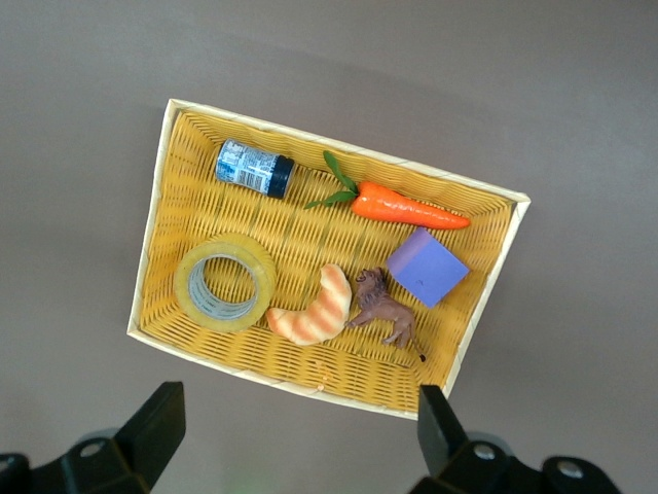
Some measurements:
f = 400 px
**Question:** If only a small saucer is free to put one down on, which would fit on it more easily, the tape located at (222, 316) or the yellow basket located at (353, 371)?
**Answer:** The tape.

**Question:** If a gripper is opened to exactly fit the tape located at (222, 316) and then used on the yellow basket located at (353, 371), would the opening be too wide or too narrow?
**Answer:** Too narrow.

